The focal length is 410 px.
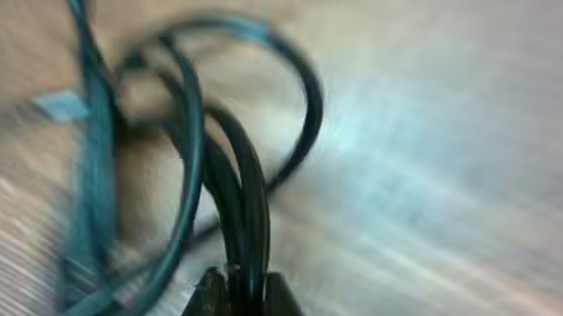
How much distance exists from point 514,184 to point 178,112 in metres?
0.134

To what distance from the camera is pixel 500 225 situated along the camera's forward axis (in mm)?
162

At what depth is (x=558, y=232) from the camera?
16.1 cm

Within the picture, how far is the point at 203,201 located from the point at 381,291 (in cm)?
7.7

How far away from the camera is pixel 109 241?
0.538 feet

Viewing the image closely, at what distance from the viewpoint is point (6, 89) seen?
6.89 inches

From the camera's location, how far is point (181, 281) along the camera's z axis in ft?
0.533

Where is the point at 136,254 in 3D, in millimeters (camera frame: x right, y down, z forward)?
(-59, 39, 164)

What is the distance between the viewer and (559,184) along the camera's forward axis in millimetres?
162

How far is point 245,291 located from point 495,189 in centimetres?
11.8

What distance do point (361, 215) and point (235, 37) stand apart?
9.0 centimetres

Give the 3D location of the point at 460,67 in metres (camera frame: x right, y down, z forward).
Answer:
(0.071, -0.036, 0.167)

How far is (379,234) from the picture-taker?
16.3cm

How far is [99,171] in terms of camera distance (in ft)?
0.537
